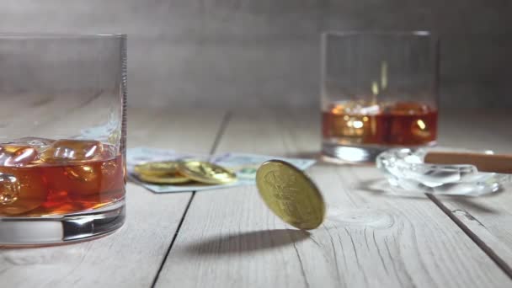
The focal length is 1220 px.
How long would the gold coin at (290, 194) be if I held it up to a ruler (inches)?
1.7
What's the grasp width for the clear glass tumbler at (378, 93) (inches)?
3.4
How far does the clear glass tumbler at (378, 93) lie from the point of view of this shot (inches)?
32.0
Where along the depth axis is the gold coin at (290, 194), counting from the camera (inches)?
24.1
